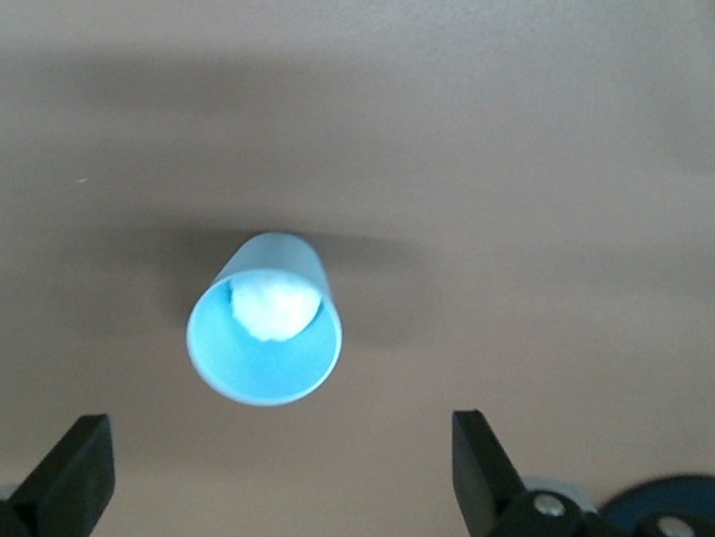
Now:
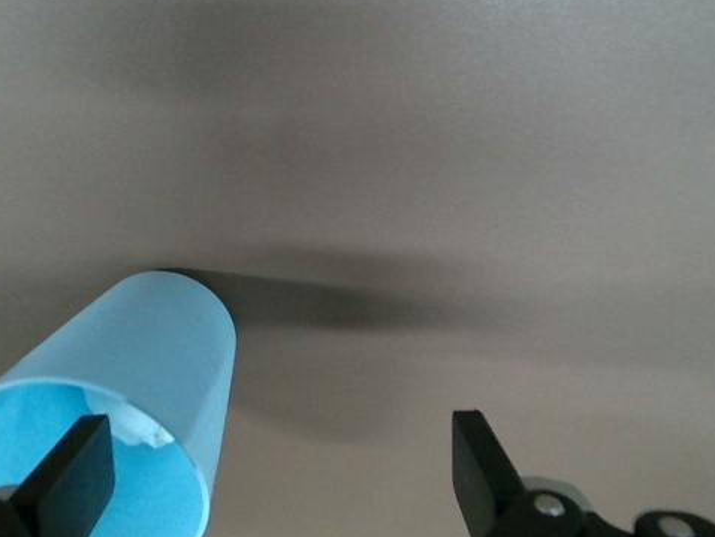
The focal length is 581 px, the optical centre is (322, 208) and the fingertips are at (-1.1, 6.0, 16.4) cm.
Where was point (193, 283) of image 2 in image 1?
[295, 238]
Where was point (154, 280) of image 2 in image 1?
[271, 234]
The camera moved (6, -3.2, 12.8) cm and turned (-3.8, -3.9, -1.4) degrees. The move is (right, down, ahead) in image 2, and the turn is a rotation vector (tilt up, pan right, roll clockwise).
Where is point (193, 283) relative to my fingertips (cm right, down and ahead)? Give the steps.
Same point in image 1: (295, 238)
Lens distortion: small
Without the rotation = (295, 238) rotated by (3.8, 3.9, 1.4) degrees = (334, 199)
Parallax in x = 334 - 193 = 141 px
Pixels from centre = 334 - 322 = 12 px
Depth = (focal length * move right - pixels from centre * move ahead) / parallax = (581 * 6 - 12 * 12.8) / 141 = (3486 - 153.6) / 141 = 3332.4 / 141 = 23.6 cm
Right of the camera = (x - centre x) * depth / focal length = (193 - 322) * 23.6 / 581 = -5.2 cm
Down from the camera = (y - centre y) * depth / focal length = (283 - 208) * 23.6 / 581 = 3.0 cm
Offset = (right, down, depth) - fingertips = (-5.2, 3.0, 23.6) - (-1.1, 6.0, 16.4) = (-4.1, -3.0, 7.2) cm
Between the fingers? no
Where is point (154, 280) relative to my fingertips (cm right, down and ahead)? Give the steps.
Same point in image 1: (271, 234)
Lens distortion: small
Without the rotation = (271, 234) rotated by (3.8, 3.9, 1.4) degrees = (311, 195)
Parallax in x = 311 - 154 = 157 px
Pixels from centre = 311 - 322 = -11 px
Depth = (focal length * move right - pixels from centre * move ahead) / parallax = (581 * 6 - (-11) * 12.8) / 157 = (3486 - (-140.8)) / 157 = 3626.8 / 157 = 23.1 cm
Right of the camera = (x - centre x) * depth / focal length = (154 - 322) * 23.1 / 581 = -6.7 cm
Down from the camera = (y - centre y) * depth / focal length = (280 - 208) * 23.1 / 581 = 2.9 cm
Offset = (right, down, depth) - fingertips = (-6.7, 2.9, 23.1) - (-1.1, 6.0, 16.4) = (-5.6, -3.1, 6.7) cm
Between the fingers? no
